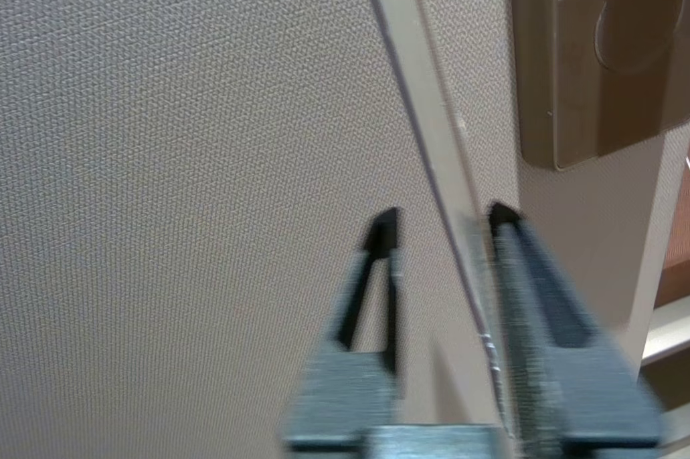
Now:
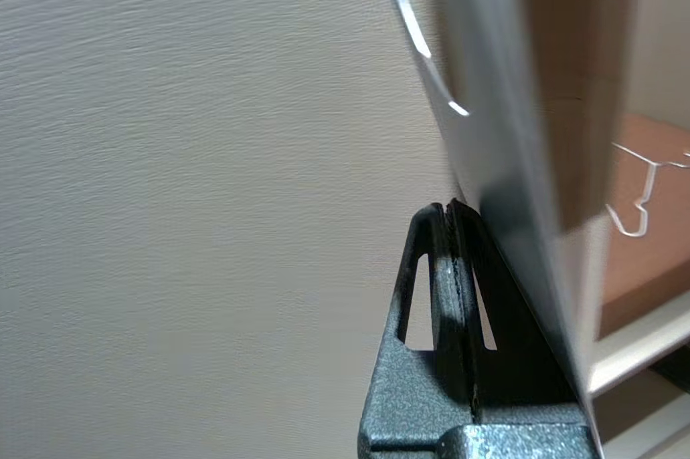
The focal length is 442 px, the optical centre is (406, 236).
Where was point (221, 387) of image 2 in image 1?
[252, 281]
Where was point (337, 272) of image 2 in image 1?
[373, 168]
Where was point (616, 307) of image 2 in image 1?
[683, 271]
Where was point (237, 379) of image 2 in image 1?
[268, 275]
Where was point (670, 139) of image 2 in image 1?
out of view
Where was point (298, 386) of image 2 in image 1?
[330, 291]
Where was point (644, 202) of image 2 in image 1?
out of view
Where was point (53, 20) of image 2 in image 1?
out of view
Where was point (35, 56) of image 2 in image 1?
out of view
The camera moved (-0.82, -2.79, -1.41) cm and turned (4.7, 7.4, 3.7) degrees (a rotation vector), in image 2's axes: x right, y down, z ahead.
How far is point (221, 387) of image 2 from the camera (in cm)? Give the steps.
Same point in image 1: (252, 281)
Lens distortion: small
With the camera's turn undone = (252, 281) rotated by (-4.7, -7.4, -3.7) degrees = (187, 334)
Disparity in y = 334 - 387 = -53 px
Pixels from centre = 334 - 236 = 98 px
Depth = (focal length * move down - pixels from centre * move ahead) / disparity = (442 * (-2.79) - 98 * (-1.41)) / (-53) = (-1233.18 - (-138.18)) / (-53) = -1095 / (-53) = 20.7 cm
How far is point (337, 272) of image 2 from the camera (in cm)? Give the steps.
Same point in image 1: (373, 168)
Lens distortion: small
With the camera's turn undone = (373, 168) rotated by (-4.7, -7.4, -3.7) degrees = (312, 208)
Disparity in y = 208 - 272 = -64 px
Pixels from centre = 208 - 236 = -28 px
Depth = (focal length * move down - pixels from centre * move ahead) / disparity = (442 * (-2.79) - (-28) * (-1.41)) / (-64) = (-1233.18 - 39.48) / (-64) = -1272.66 / (-64) = 19.9 cm
